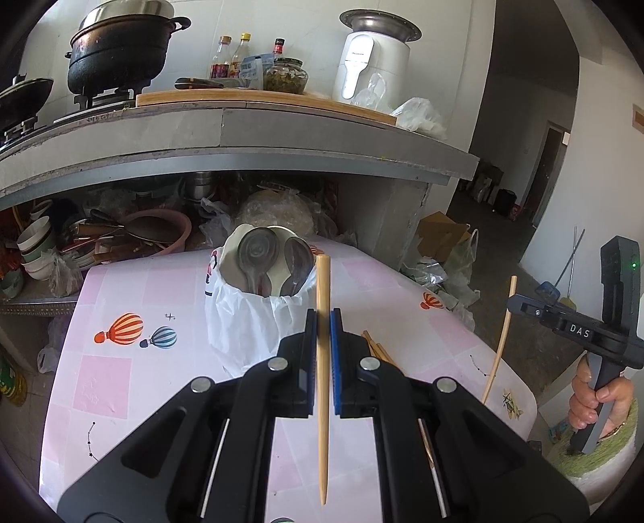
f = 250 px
far object point (x=143, y=182) vs point (x=400, y=132): Point (x=143, y=182)
true distance point (x=143, y=182) to point (x=252, y=152): 53 centimeters
Euclidean point (x=119, y=284)–point (x=400, y=132): 59 centimeters
